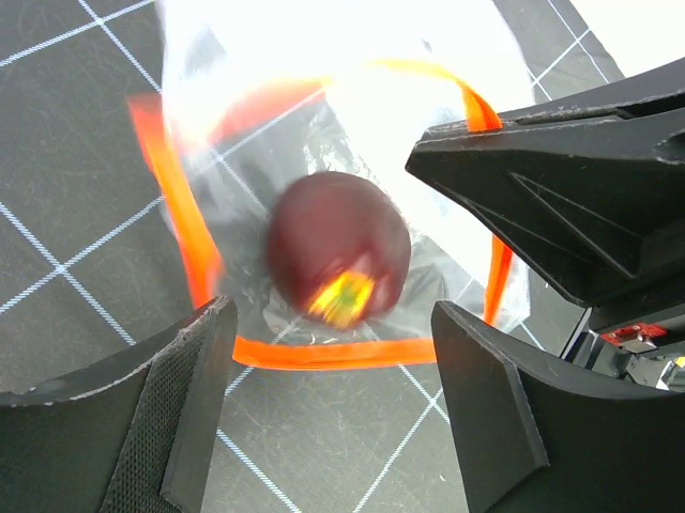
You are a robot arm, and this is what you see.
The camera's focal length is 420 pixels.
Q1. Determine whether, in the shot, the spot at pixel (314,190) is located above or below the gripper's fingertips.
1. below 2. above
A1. 2

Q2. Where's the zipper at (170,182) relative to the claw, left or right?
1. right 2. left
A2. 2

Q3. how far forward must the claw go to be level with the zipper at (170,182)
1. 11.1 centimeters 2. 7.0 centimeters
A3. 1

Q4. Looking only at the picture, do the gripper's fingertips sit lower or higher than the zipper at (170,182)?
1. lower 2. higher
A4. 1

